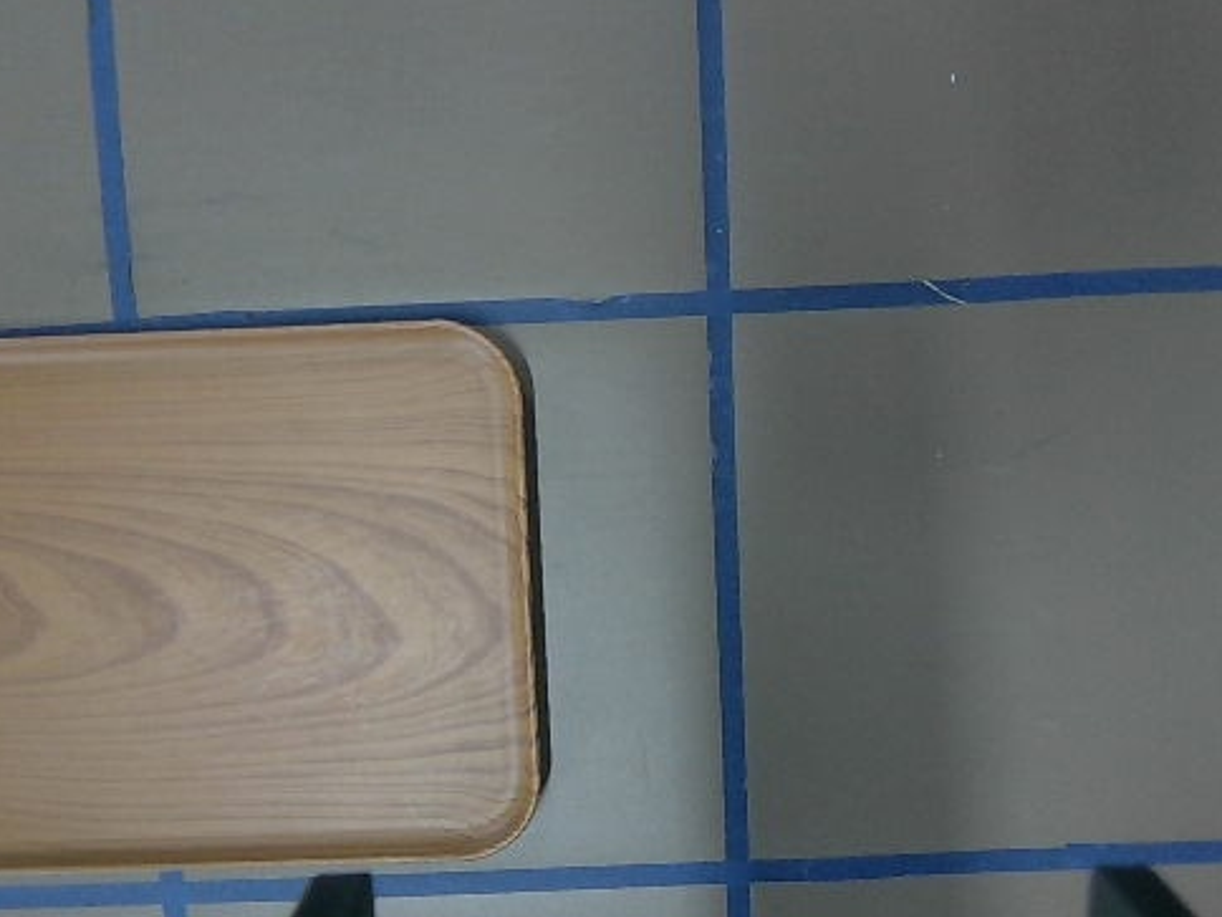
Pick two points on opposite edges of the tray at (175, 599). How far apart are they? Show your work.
Real size ≈ 22.5 cm
Opposite edges: (162, 335), (181, 863)
Apparent size = √((181 − 162)² + (863 − 335)²) = 528 px
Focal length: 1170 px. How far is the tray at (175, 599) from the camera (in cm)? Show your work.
Distance from the camera = focal length × real size / apparent size = 1170 × 22.5 / 528 = 49.9 cm
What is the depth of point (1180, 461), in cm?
48.1
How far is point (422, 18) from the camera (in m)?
0.469
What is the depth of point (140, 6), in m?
0.470
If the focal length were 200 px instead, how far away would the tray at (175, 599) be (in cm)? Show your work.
Distance from the camera = focal length × real size / apparent size = 200 × 22.5 / 528 = 8.5 cm
